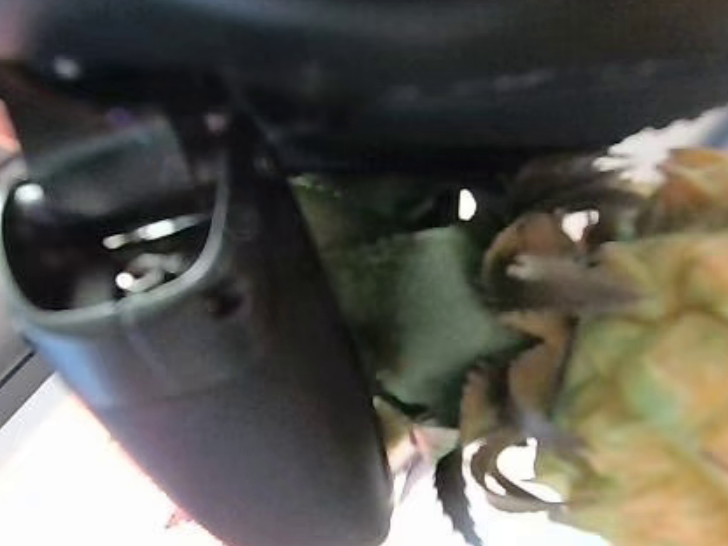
the spot at pixel 368,233 depth estimate: 8.8 centimeters
the spot at pixel 368,513 depth estimate: 8.9 centimeters
the spot at pixel 65,233 depth estimate: 6.3 centimeters
